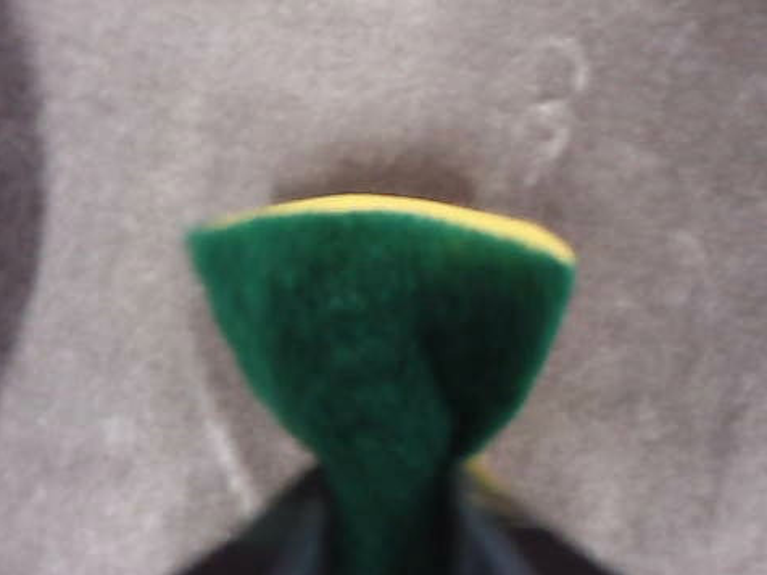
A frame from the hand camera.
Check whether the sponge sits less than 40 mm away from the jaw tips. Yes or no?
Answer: yes
